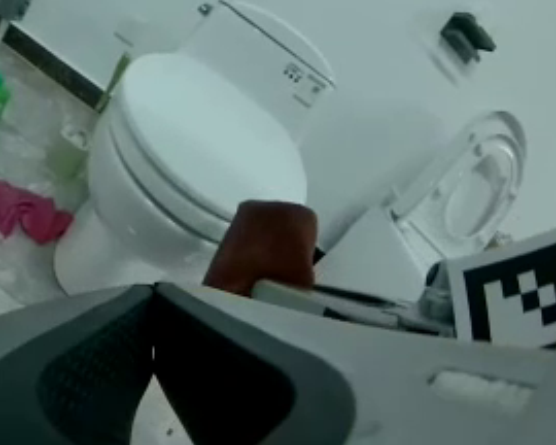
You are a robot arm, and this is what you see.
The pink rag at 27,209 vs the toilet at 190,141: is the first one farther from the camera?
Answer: Yes.
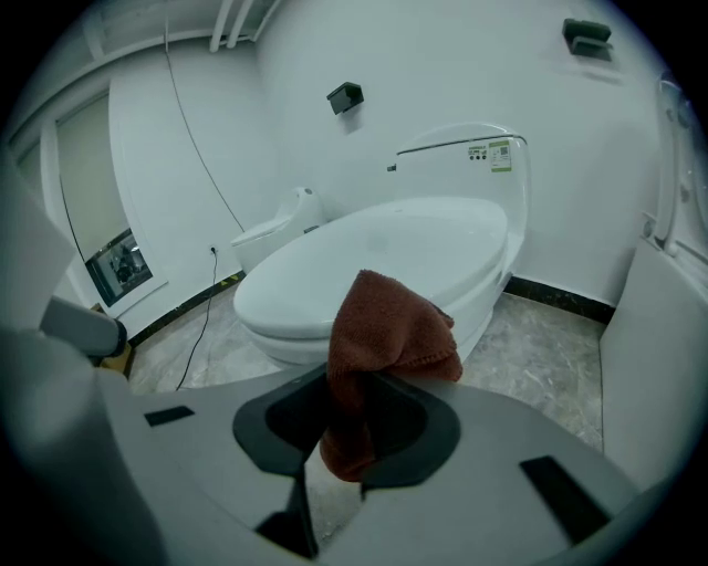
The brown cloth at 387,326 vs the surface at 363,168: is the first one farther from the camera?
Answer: No.
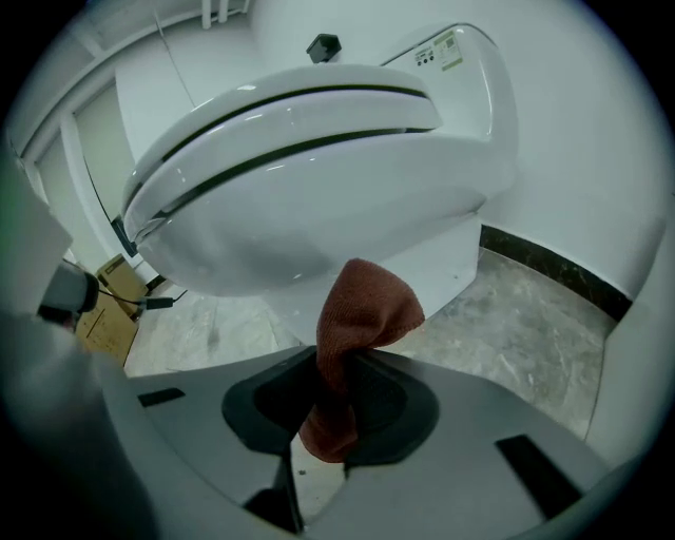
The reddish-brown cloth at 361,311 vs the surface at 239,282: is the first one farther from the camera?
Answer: No.
